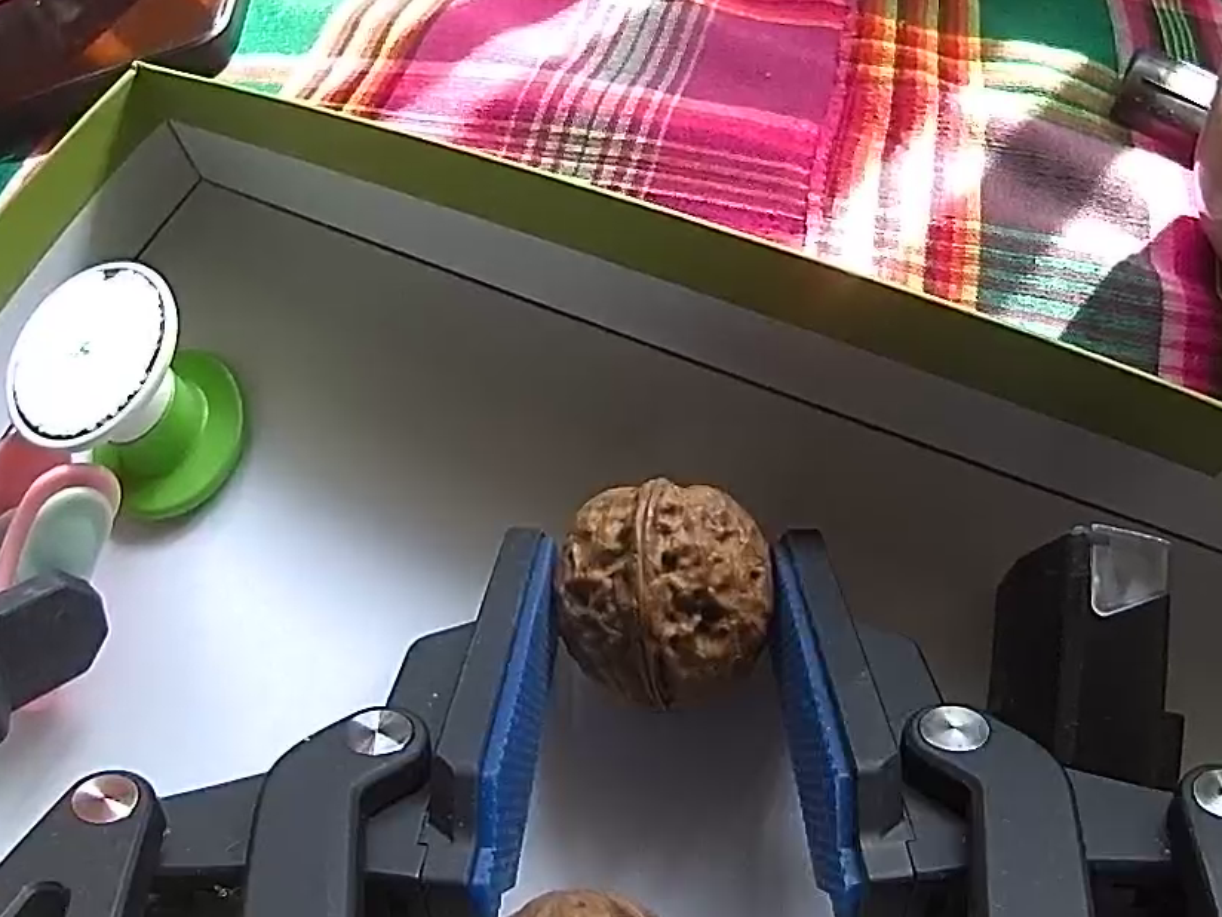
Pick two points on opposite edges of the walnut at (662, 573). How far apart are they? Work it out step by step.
Real span ≈ 2.9 cm
Endpoints: (655, 476), (672, 706)
Apparent span = √((672 - 655)² + (706 - 476)²) = 231 px
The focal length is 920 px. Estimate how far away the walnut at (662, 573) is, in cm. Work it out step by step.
Depth = focal length × real span / apparent span = 920 × 2.9 / 231 = 11.5 cm
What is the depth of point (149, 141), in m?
0.166
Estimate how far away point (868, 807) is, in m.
0.071
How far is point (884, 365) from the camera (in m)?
0.126
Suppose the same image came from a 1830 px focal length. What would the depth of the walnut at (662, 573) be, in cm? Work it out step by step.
Depth = focal length × real span / apparent span = 1830 × 2.9 / 231 = 23.0 cm
